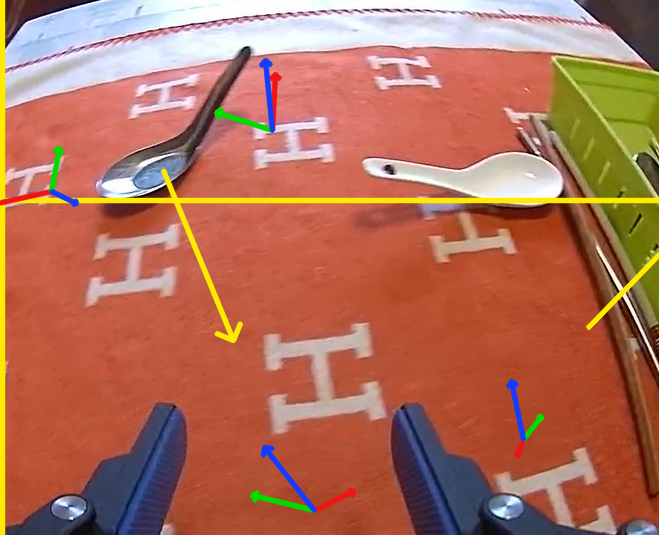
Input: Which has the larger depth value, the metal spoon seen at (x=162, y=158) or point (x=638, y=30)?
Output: Point (x=638, y=30).
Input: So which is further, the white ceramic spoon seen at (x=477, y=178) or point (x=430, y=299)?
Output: The white ceramic spoon seen at (x=477, y=178).
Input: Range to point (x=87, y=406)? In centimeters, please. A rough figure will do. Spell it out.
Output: Nineteen centimetres.
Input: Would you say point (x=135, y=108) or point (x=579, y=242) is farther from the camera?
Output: Point (x=135, y=108).
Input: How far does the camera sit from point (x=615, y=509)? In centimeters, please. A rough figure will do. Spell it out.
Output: Sixteen centimetres.
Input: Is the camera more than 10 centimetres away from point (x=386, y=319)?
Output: Yes.
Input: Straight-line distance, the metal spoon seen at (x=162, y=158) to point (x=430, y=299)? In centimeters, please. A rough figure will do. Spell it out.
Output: Seventeen centimetres.
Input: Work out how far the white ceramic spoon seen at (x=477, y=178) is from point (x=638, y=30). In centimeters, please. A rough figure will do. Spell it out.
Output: Eighty-four centimetres.
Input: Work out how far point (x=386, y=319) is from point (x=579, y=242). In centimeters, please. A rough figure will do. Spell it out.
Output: Twelve centimetres.
